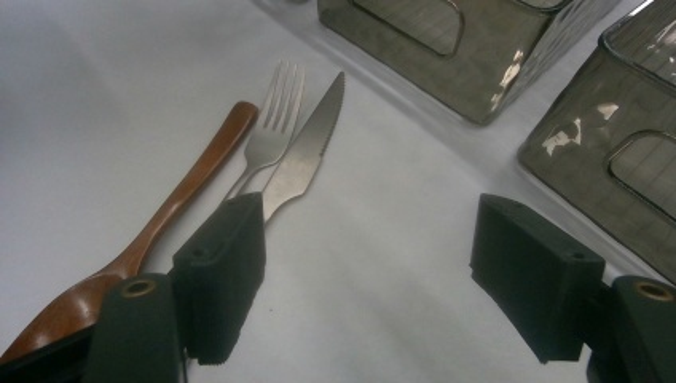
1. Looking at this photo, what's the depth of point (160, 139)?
207 millimeters.
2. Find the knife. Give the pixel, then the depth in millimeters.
(308, 152), 201 millimeters
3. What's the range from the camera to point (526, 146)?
187 millimeters.
